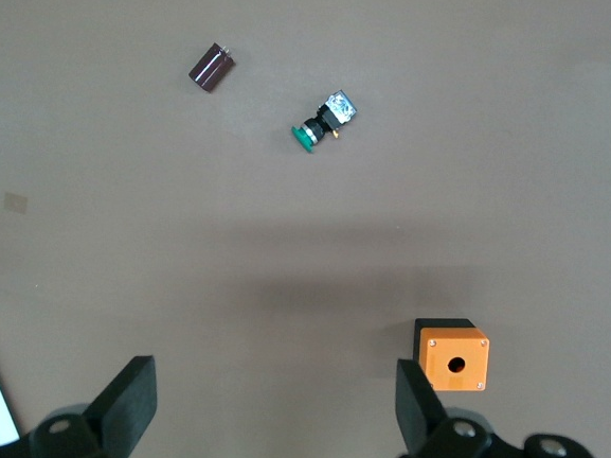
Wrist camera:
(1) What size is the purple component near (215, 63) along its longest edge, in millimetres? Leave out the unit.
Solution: 53
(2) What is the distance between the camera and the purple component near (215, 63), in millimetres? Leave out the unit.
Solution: 490
